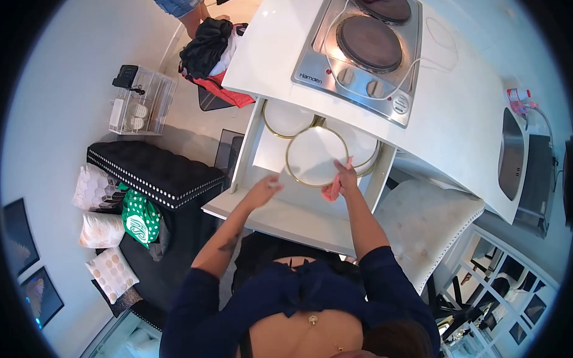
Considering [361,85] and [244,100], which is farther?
[244,100]

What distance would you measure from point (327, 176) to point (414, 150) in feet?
0.96

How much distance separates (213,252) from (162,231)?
0.66 metres

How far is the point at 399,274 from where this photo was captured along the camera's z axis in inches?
10.96

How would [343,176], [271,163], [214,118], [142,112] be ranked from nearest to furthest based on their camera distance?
[343,176] → [271,163] → [142,112] → [214,118]

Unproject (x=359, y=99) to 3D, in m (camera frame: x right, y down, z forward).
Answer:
(0.158, -0.174, 0.364)

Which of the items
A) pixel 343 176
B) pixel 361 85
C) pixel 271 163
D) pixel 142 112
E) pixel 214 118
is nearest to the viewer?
pixel 361 85

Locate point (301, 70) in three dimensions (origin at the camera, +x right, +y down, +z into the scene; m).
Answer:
(0.031, -0.238, 0.365)

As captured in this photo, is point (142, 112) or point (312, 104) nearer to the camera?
point (312, 104)

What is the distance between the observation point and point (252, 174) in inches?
31.53

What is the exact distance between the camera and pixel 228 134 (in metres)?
1.24

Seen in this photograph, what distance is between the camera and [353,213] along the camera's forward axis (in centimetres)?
47.1

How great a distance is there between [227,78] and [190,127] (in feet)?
3.55

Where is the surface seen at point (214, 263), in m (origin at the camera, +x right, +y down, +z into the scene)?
(-0.160, 0.186, 0.364)

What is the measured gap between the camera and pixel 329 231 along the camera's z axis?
2.014 feet

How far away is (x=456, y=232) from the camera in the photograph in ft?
1.23

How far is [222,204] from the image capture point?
0.59 m

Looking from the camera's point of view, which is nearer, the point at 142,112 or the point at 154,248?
the point at 154,248

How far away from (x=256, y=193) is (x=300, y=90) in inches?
10.71

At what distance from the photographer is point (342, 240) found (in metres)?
0.58

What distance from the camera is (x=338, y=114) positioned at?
15.37 inches

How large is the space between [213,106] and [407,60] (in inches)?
48.77

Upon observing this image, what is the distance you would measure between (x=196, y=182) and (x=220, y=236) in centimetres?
59.5
